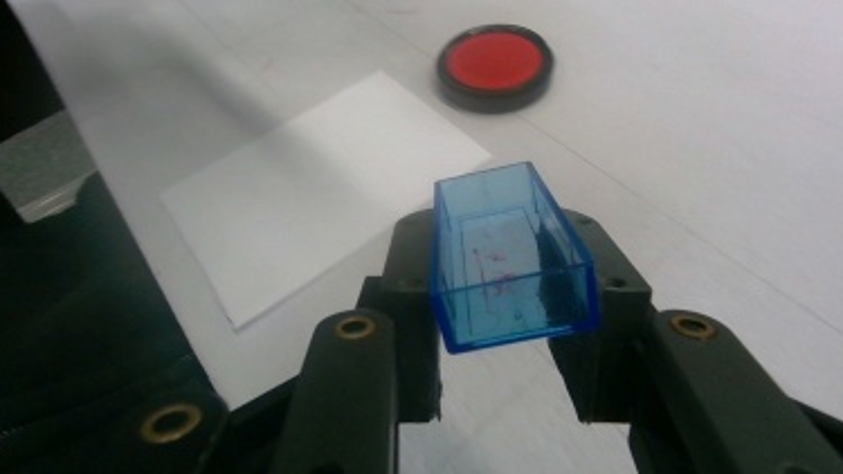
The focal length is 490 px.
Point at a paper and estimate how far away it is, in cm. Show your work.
Pixel: (311, 196)
Edges: (199, 260), (444, 119)
Span in pixels = sqrt((444 - 199)^2 + (260 - 119)^2) = 283 px
Actual span: about 14.7 cm
Distance = focal length * actual span / span in pixels = 490 * 14.7 / 283 = 25.5 cm
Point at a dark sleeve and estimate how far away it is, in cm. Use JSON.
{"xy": [75, 290], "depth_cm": 25.3}
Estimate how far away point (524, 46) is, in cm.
29.2
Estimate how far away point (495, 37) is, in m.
0.301
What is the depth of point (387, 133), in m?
0.276
